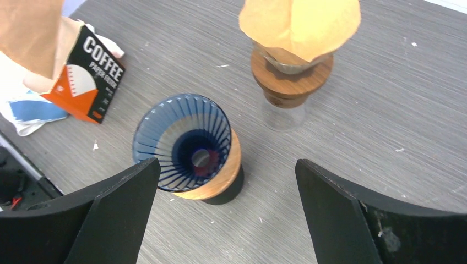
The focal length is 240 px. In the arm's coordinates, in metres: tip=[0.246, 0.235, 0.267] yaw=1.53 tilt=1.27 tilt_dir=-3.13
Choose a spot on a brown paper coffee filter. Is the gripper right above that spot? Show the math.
Brown paper coffee filter: pixel (305, 27)
Spot straight below the gripper: (250, 206)
Offset right in the picture ~ 0.074 m
Offset up in the picture ~ 0.153 m
Picture right, in the arm's axes = (cos(yaw), sin(yaw)) = (cos(1.53), sin(1.53)) = (0.041, 0.999)
Picture up, in the arm's axes = (-sin(yaw), cos(yaw)) = (-0.999, 0.041)
Move = offset right * picture right + offset up * picture up = 0.074 * (0.041, 0.999) + 0.153 * (-0.999, 0.041) = (-0.150, 0.080) m
Target = tip + move = (0.246, 0.235) + (-0.150, 0.080) = (0.096, 0.315) m
Length of the move = sqrt((-0.150)**2 + 0.080**2) = 0.170 m
Lined up (within 0.02 m)? 0.170 >= 0.02, so no
